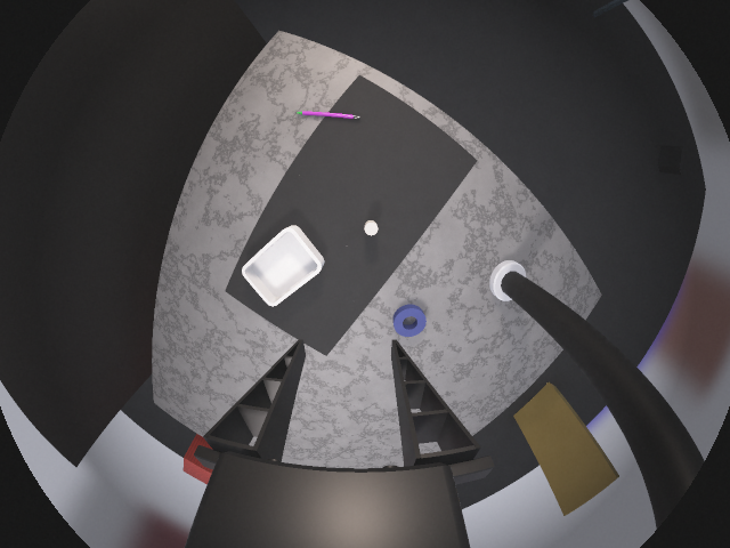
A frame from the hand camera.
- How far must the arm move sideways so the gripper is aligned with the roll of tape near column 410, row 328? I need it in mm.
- Roughly 108 millimetres to the right for the roll of tape near column 410, row 328.
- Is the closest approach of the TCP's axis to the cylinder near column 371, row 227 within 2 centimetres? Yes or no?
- No.
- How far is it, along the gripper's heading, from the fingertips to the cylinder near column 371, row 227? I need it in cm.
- About 29.4 centimetres.
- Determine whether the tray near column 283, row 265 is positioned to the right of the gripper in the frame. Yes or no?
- No.
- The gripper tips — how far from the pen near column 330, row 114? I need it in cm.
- Something like 40.5 centimetres.
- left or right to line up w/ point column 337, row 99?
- Left, that's it.
